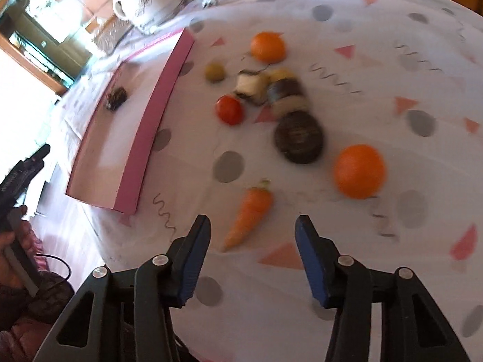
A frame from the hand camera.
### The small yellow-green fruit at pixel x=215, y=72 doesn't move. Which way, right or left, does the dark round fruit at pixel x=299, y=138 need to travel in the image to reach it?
left

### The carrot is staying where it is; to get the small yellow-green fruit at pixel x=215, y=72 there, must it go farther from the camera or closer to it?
closer

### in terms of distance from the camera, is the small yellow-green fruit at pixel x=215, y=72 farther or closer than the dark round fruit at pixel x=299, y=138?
farther

